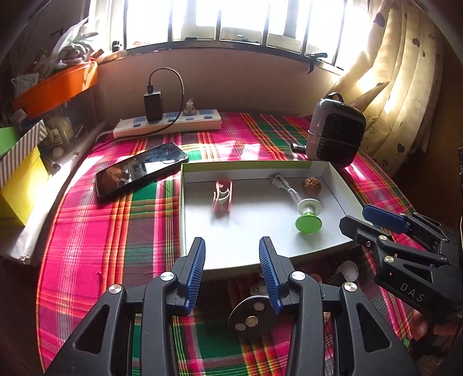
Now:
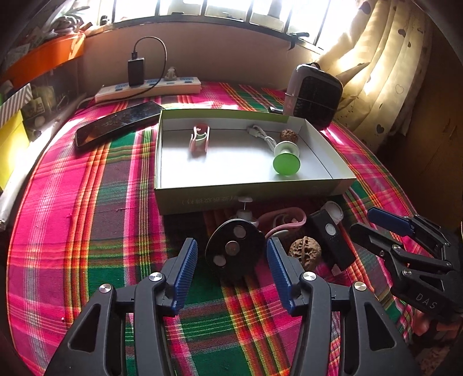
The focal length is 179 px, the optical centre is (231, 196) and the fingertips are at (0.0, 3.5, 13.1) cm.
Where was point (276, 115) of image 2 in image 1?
[299, 158]
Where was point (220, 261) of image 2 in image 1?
[240, 327]
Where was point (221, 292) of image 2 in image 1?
[240, 348]
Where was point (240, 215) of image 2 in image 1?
[261, 288]
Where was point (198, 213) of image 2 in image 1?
[223, 283]
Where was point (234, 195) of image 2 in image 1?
[256, 269]
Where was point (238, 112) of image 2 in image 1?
[260, 161]
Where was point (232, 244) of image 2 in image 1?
[252, 319]
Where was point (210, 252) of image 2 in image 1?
[233, 322]
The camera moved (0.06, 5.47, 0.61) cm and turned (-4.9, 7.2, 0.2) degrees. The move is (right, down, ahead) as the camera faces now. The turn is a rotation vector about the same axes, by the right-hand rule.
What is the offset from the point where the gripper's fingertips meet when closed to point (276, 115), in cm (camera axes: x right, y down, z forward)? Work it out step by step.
Same point in image 1: (299, 158)
Lens distortion: too large to triangulate
Depth by eye ≈ 26.0 cm
Right of the camera ≈ 7.3 cm
Down from the camera ≈ -13.1 cm
From the fingertips = (right, down, depth) − fingertips = (7.3, -13.1, 26.0) − (0.0, 3.5, 13.1) = (7.3, -16.6, 12.9) cm
Between the fingers? no
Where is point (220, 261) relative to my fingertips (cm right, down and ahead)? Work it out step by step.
Same point in image 1: (240, 327)
Lens distortion: too large to triangulate
Depth by eye ≈ 12.6 cm
Right of the camera ≈ -0.9 cm
Down from the camera ≈ 4.8 cm
From the fingertips = (right, down, depth) − fingertips = (-0.9, 4.8, 12.6) − (0.0, 3.5, 13.1) = (-0.9, 1.3, -0.5) cm
Between the fingers? maybe
